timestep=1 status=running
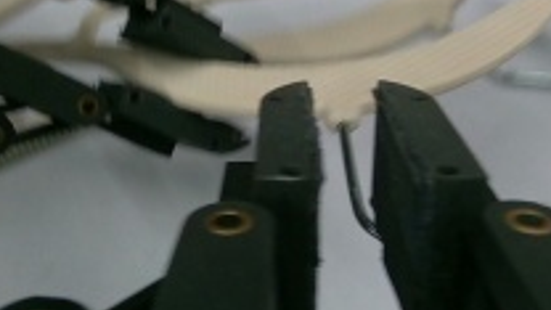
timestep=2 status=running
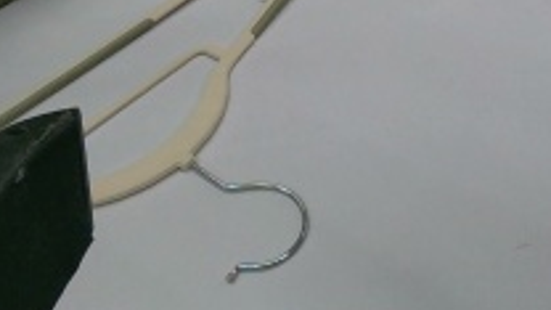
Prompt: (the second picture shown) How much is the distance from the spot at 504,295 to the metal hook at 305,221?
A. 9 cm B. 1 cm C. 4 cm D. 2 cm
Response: A.

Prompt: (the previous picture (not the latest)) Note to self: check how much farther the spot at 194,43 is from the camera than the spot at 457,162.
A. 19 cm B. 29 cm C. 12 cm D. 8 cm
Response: D.

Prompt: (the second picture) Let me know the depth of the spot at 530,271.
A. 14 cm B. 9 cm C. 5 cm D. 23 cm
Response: D.

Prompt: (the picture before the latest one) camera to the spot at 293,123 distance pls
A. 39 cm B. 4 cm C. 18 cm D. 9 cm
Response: D.

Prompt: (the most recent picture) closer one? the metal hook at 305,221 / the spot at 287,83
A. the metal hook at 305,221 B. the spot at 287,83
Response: A.

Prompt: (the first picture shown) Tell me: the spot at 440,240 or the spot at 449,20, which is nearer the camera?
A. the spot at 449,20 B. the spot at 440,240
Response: B.

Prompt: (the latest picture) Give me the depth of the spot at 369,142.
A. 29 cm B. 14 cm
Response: A.

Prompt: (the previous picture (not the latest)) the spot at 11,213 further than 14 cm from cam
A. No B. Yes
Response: B.

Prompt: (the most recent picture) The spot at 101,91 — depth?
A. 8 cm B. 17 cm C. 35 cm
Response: C.

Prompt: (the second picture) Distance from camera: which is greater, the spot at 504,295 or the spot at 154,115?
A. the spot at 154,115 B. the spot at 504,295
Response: A.

